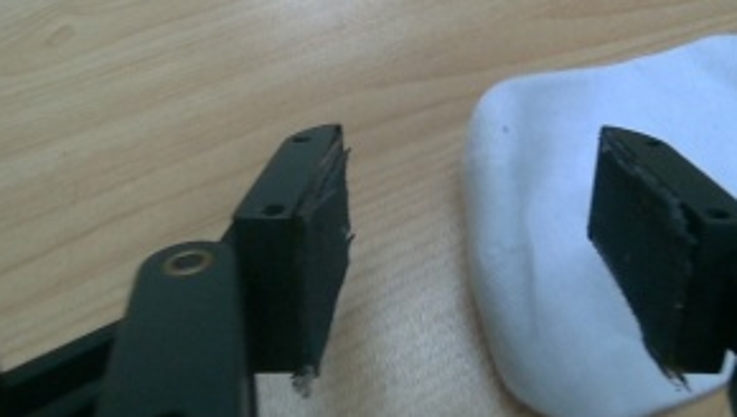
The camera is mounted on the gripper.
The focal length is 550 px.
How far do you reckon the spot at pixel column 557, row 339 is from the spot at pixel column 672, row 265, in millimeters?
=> About 46 mm
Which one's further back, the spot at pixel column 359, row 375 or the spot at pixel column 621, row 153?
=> The spot at pixel column 359, row 375
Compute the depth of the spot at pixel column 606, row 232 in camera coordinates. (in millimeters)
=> About 98 mm
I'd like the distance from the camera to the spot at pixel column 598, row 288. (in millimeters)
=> About 120 mm
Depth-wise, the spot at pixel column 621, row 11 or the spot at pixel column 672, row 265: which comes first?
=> The spot at pixel column 672, row 265
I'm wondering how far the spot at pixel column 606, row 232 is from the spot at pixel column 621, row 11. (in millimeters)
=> About 98 mm
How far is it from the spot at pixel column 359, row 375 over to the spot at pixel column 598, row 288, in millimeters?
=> About 56 mm
